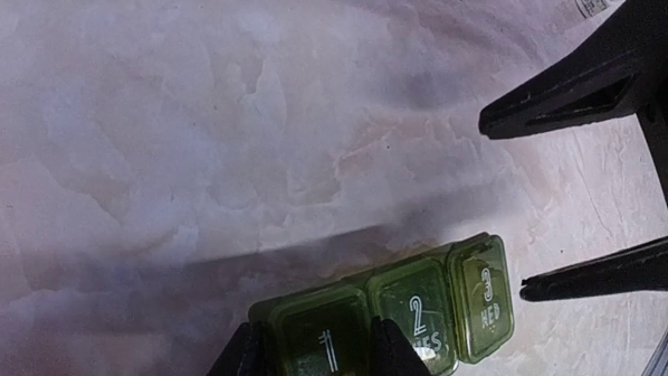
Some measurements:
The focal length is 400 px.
Prompt: Of the two upright gridlines in a rule-of-thirds overlay, which one, left or right, is more distant from the green container located at (475, 261)?
Response: Left.

Prompt: To keep a napkin apart from the green container located at (475, 261), which side of the photo, right or left, should it be placed on?
Response: Left.

